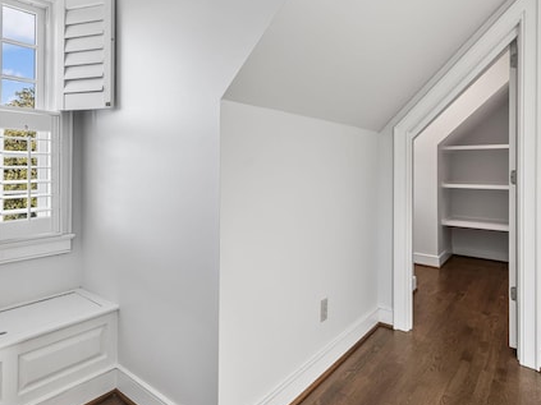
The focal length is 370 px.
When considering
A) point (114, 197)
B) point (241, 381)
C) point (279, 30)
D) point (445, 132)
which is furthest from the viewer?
point (445, 132)

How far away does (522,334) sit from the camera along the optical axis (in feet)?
8.31

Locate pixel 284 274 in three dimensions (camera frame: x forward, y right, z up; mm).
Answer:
(1940, 59, -357)

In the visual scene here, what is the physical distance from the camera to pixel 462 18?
86.2 inches

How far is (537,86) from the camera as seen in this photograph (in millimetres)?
2371

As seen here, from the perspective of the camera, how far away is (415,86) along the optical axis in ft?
8.53

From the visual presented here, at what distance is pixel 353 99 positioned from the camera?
2232mm

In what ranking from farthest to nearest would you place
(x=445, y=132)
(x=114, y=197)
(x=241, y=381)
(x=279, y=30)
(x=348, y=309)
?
(x=445, y=132)
(x=348, y=309)
(x=114, y=197)
(x=241, y=381)
(x=279, y=30)

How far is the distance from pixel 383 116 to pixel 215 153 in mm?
1652

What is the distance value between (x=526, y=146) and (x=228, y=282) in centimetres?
200

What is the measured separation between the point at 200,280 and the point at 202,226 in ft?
0.77

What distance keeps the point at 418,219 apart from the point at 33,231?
4.08m

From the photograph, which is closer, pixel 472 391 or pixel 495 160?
pixel 472 391

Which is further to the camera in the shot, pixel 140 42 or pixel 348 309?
pixel 348 309

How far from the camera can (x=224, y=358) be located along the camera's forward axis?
1.59 meters

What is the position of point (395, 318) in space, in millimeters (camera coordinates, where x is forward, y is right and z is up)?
(2963, 896, -845)

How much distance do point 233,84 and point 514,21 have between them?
1940 mm

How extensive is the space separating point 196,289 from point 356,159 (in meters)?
1.49

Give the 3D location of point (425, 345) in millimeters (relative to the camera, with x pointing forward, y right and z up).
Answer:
(2718, 1003, -941)

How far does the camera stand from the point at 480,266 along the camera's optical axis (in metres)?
4.71

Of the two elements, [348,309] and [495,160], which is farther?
[495,160]

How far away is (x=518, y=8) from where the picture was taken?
2346 millimetres

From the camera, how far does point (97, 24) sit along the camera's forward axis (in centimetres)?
189
